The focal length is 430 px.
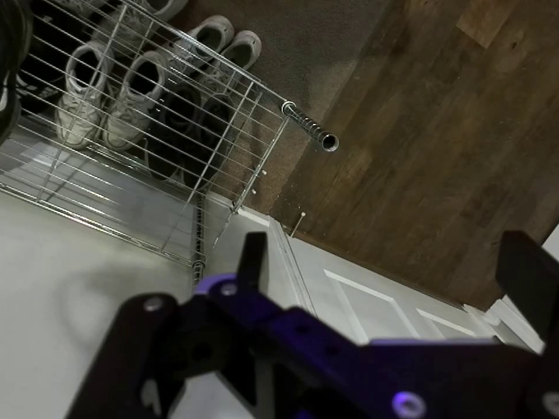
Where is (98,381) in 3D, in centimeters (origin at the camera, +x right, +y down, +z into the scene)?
(-3.5, 3.4, 8.6)

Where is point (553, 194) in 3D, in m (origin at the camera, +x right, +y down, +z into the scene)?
(1.132, -0.061, 1.701)

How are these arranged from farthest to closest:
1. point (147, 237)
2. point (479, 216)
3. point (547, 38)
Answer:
point (479, 216) > point (547, 38) > point (147, 237)

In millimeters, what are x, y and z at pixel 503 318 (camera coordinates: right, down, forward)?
(1037, 502, 1913)

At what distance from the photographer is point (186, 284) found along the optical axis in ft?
2.940

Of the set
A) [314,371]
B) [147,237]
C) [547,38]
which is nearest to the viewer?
[314,371]

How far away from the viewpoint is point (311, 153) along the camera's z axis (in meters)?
1.476

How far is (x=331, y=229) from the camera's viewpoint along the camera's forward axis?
1622 mm

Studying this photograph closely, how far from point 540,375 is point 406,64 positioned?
4.707ft

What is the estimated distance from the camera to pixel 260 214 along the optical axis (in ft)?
5.103

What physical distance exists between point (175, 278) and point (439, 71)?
3.558 feet

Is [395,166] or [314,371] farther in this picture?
[395,166]

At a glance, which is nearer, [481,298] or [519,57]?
[519,57]

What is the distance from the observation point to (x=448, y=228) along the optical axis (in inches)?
66.96

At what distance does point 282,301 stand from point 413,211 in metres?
0.802

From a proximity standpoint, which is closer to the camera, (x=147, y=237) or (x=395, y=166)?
(x=147, y=237)

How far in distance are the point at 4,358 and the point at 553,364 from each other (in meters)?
0.625

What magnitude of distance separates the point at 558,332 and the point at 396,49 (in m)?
1.395

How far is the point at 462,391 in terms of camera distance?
0.265ft

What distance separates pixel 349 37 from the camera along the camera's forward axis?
1.288 m

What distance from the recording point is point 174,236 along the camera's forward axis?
3.469ft

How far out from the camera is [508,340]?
69.88 inches

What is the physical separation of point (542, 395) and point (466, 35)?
1523 mm
